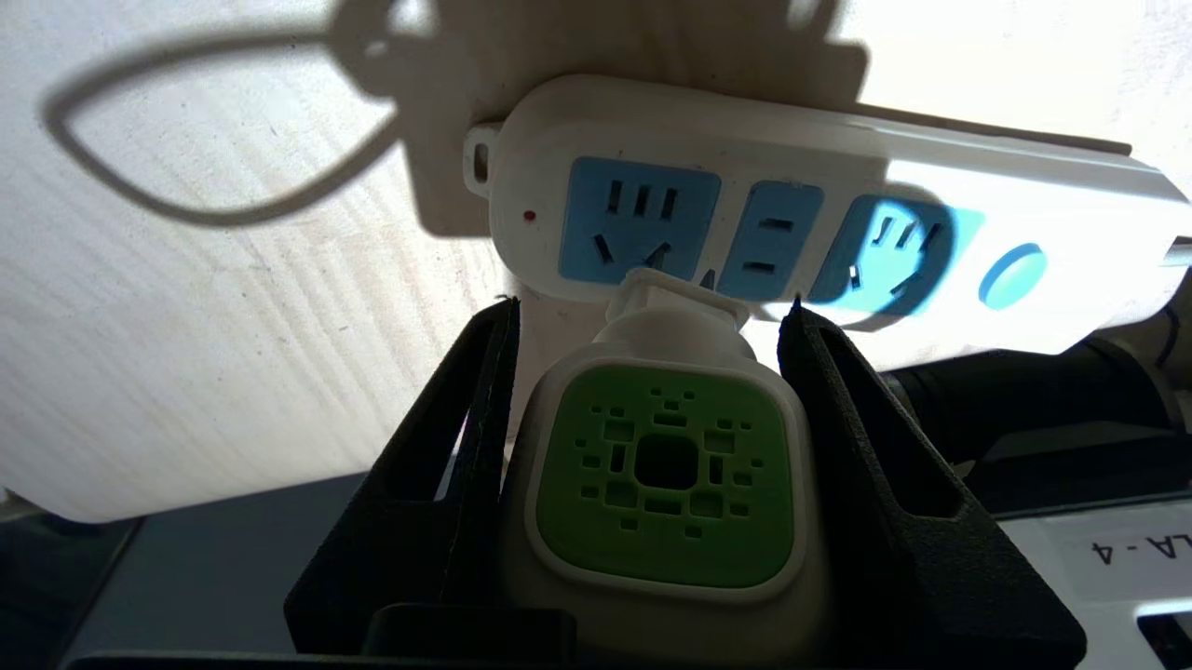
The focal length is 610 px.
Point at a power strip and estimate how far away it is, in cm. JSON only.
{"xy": [995, 238], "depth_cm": 16.9}
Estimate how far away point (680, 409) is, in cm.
8.7
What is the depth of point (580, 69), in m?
0.165
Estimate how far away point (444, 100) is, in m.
0.168
